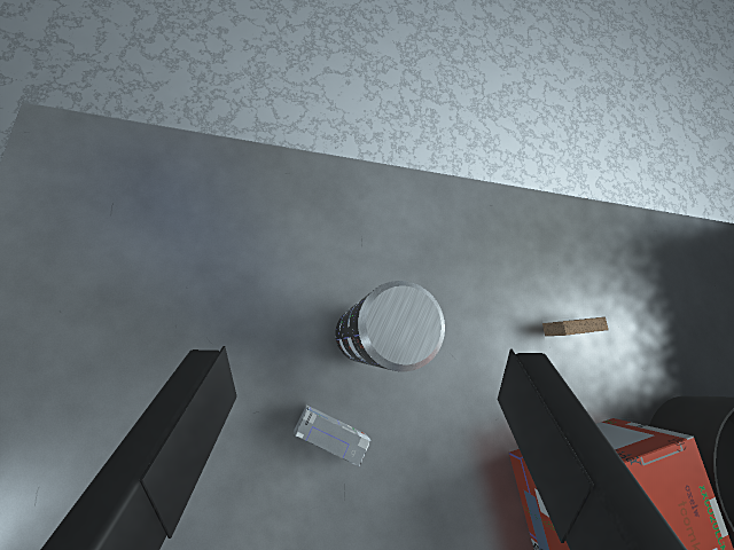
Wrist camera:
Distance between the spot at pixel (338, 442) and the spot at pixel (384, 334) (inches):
5.5
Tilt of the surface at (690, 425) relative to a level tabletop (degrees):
85
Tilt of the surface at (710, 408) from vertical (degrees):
4
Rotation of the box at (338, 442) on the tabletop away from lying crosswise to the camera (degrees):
26
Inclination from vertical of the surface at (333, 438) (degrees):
90
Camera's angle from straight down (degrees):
17
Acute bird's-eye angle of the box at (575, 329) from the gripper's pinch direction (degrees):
7
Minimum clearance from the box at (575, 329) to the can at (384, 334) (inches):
6.8
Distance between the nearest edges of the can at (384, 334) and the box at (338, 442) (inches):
2.1
